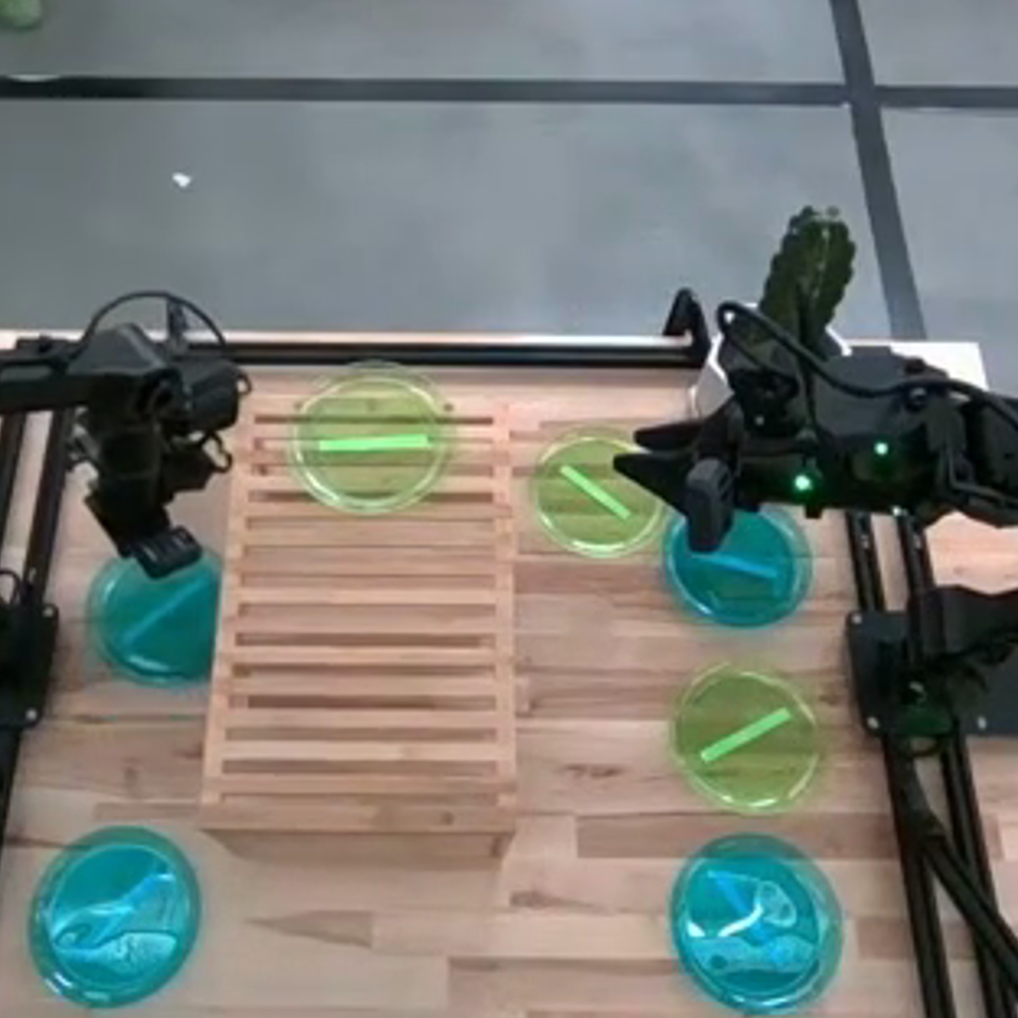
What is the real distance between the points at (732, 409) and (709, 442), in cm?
2.9
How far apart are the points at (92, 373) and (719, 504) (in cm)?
48.9
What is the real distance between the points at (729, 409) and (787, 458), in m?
0.079
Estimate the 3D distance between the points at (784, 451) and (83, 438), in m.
0.670
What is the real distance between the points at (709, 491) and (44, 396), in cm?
49.6
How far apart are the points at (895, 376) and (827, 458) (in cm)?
8.6
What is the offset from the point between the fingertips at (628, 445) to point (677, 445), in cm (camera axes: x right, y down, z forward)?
3.7, 0.0, 0.3
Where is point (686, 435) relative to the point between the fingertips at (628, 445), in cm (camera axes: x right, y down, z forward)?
4.3, -0.7, -0.4
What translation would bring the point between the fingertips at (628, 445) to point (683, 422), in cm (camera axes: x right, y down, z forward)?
4.0, -1.7, -0.6
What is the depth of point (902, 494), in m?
0.657
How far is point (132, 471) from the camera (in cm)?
94.0
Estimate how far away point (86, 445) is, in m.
1.023
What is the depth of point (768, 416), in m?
0.663
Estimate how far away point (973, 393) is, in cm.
64.9
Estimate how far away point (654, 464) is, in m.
0.734
